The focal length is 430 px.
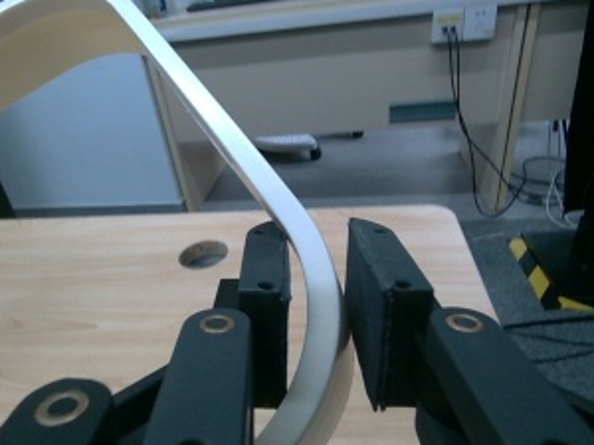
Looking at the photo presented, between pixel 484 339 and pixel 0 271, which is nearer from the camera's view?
pixel 484 339

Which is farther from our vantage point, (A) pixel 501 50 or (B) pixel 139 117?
(B) pixel 139 117

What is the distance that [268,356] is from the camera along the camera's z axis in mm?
78

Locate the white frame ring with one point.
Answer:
(297, 236)

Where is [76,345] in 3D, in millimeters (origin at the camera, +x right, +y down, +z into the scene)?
(-175, 97, 331)

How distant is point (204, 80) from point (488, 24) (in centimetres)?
87.5

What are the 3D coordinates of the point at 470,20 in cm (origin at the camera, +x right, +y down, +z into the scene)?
(48.3, -56.5, 122.1)

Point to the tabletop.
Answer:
[10,295]

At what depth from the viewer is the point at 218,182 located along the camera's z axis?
6.496ft

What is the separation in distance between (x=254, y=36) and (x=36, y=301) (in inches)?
45.81

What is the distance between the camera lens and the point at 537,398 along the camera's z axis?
0.06m

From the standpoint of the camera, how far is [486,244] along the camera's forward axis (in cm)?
141.9

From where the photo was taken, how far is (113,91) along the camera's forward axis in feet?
4.88

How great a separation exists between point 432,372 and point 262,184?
2.38 inches

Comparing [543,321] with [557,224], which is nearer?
[543,321]

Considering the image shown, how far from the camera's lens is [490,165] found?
148.1cm

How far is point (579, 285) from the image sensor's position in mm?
1182

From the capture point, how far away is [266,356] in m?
0.08

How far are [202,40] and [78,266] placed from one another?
1.14 meters
